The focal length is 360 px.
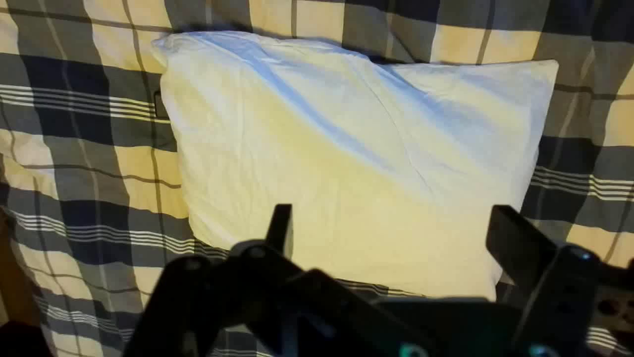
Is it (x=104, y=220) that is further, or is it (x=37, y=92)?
(x=104, y=220)

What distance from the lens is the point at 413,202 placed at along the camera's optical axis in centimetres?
58.5

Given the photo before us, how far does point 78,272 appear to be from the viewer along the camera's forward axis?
941 millimetres

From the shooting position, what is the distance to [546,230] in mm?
659

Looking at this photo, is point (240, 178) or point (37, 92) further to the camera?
point (37, 92)

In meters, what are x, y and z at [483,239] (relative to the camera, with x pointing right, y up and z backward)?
(0.274, -0.101, -0.609)

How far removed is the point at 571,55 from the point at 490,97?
0.126m

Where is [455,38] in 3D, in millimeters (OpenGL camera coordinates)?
(207, 215, -554)

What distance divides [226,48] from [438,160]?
0.375 m

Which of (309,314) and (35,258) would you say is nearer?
(309,314)

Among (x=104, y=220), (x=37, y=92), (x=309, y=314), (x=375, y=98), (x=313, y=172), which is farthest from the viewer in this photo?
(x=104, y=220)

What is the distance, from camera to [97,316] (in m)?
1.012

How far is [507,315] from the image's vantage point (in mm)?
90

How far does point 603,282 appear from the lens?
0.110 metres

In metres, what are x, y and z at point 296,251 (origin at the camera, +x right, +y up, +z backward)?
(-0.044, -0.140, -0.706)

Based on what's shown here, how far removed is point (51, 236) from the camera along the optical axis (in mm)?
896

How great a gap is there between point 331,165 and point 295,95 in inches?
4.89

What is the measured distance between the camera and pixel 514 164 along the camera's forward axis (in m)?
0.567

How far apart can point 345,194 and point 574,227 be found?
410 millimetres

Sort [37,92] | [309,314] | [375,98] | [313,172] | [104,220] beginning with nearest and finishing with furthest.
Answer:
[309,314] < [375,98] < [313,172] < [37,92] < [104,220]

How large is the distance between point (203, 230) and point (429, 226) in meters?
0.454

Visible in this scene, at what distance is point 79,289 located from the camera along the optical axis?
97.3 cm

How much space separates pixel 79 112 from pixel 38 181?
22.4cm
